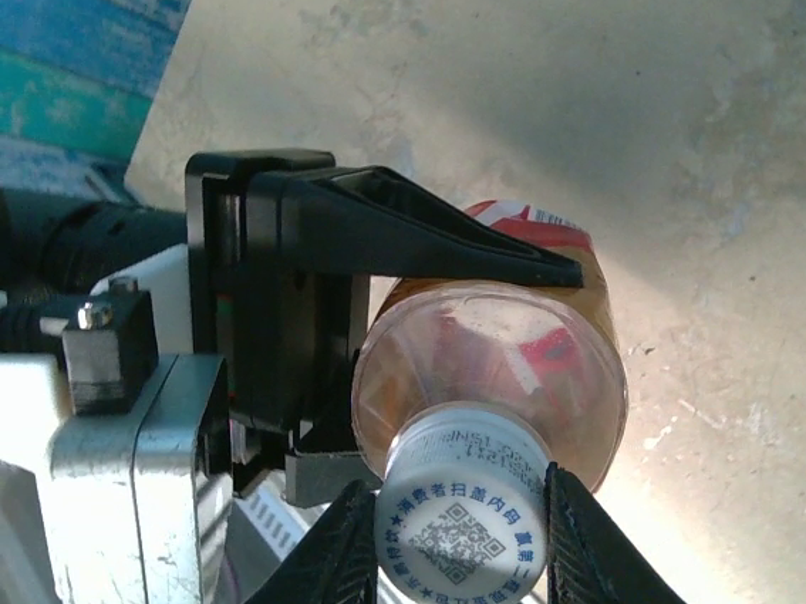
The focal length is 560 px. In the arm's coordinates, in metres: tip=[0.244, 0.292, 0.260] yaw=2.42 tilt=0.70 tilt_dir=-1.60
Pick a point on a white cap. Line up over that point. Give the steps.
White cap: pixel (462, 529)
Going straight down, the gripper lands at: (463, 503)
Offset right in the image: about 0.004 m
Offset up in the image: about -0.002 m
Image right, in the arm's axes = (cos(yaw), sin(yaw)) = (cos(2.42), sin(2.42)) = (-0.751, 0.661)
Image up, in the arm's axes = (-sin(yaw), cos(yaw)) = (-0.661, -0.751)
Move = offset right * image right + offset up * image up = 0.004 * (-0.751, 0.661) + (-0.002) * (-0.661, -0.751) = (-0.002, 0.004) m
Goal = tip + move = (0.244, 0.292) + (-0.002, 0.004) = (0.242, 0.296) m
Length of the move = sqrt((-0.002)^2 + 0.004^2) = 0.004 m
Lined up before the move (within 0.02 m)? 0.004 < 0.02, so yes
